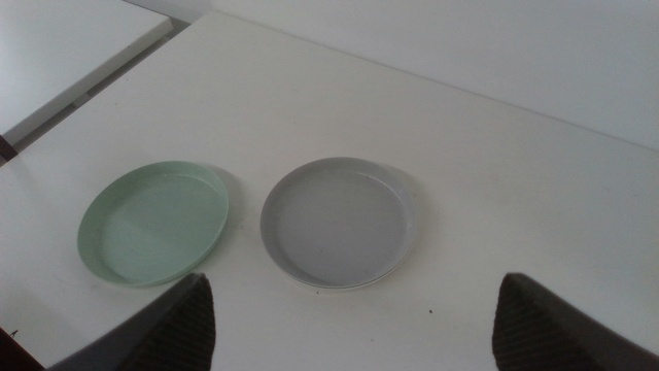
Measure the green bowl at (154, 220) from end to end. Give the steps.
Actual size ≈ 18.1 cm
Opposite edges: (81, 223), (224, 223)
Apparent size = 224 − 81 = 143 px
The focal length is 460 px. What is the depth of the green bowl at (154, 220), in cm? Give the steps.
Depth = focal length × actual size ÷ apparent size = 460 × 18.1 ÷ 143 = 58.2 cm
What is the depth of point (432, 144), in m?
0.64
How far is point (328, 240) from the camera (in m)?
0.54
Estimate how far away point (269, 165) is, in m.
0.64
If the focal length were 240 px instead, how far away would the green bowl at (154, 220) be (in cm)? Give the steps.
Depth = focal length × actual size ÷ apparent size = 240 × 18.1 ÷ 143 = 30.4 cm
